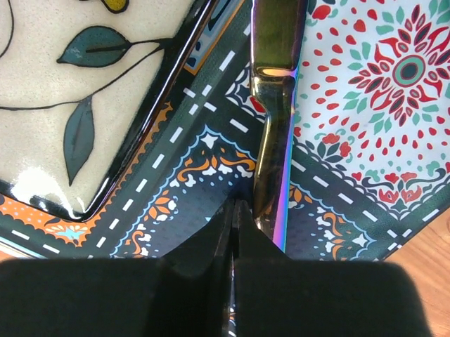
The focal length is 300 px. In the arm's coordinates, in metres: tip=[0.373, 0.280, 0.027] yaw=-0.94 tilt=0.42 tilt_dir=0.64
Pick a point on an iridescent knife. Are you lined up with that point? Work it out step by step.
Iridescent knife: at (284, 24)
Going straight down, the gripper lands at: (235, 204)
Offset right in the image ~ 0.019 m
Offset up in the image ~ 0.082 m
Image right, in the arm's axes = (cos(yaw), sin(yaw)) = (cos(-0.94), sin(-0.94)) = (0.590, -0.808)
Image up, in the arm's axes = (-sin(yaw), cos(yaw)) = (0.808, 0.590)
Move = offset right * image right + offset up * image up = 0.019 * (0.590, -0.808) + 0.082 * (0.808, 0.590) = (0.077, 0.033) m
Goal = tip + move = (0.373, 0.280) + (0.077, 0.033) = (0.450, 0.313) m
Distance to move = sqrt(0.077**2 + 0.033**2) = 0.084 m
Lined up (within 0.02 m)? 0.084 >= 0.02, so no
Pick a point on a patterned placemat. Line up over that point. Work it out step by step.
Patterned placemat: at (402, 130)
Going straight down, the gripper lands at: (235, 204)
Offset right in the image ~ 0.072 m
Offset up in the image ~ 0.040 m
Image right, in the arm's axes = (cos(yaw), sin(yaw)) = (cos(-0.94), sin(-0.94)) = (0.590, -0.808)
Image up, in the arm's axes = (-sin(yaw), cos(yaw)) = (0.808, 0.590)
Move = offset right * image right + offset up * image up = 0.072 * (0.590, -0.808) + 0.040 * (0.808, 0.590) = (0.075, -0.035) m
Goal = tip + move = (0.373, 0.280) + (0.075, -0.035) = (0.448, 0.245) m
Distance to move = sqrt(0.075**2 + (-0.035)**2) = 0.083 m
Lined up before the move (within 0.02 m)? 0.083 >= 0.02, so no
